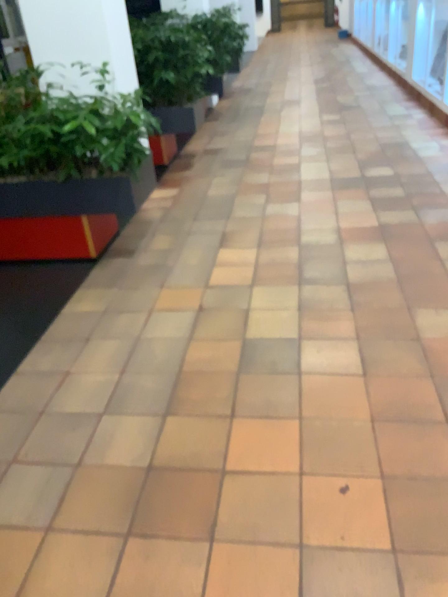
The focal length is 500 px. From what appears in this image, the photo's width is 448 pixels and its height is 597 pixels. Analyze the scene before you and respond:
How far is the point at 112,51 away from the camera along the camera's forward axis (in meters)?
3.49

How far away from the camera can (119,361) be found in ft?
7.38

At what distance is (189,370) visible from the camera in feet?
7.05

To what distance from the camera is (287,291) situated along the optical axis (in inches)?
104

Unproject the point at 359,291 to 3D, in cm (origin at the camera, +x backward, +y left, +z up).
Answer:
(-256, -69, 0)

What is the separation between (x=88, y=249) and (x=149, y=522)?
1950 millimetres

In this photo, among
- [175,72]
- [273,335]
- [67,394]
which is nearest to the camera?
[67,394]

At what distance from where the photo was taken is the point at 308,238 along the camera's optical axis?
319 cm

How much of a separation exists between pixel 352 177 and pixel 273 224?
3.57 ft

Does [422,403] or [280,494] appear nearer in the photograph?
[280,494]

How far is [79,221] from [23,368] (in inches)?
41.4

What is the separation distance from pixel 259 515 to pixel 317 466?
0.86ft

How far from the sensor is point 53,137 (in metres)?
2.68

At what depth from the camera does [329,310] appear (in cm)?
244

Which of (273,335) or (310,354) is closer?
(310,354)

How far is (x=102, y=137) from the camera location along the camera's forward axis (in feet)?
9.04

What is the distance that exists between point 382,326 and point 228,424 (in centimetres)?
88

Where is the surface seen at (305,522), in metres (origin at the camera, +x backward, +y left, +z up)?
(-1.47, -0.24, -0.67)

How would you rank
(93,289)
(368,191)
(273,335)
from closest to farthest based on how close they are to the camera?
(273,335) → (93,289) → (368,191)

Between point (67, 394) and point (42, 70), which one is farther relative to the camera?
point (42, 70)

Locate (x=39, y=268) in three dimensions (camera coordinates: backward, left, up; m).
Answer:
(-3.17, 1.15, 0.15)

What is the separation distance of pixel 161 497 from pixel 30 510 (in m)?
0.42

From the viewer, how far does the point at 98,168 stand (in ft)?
9.04
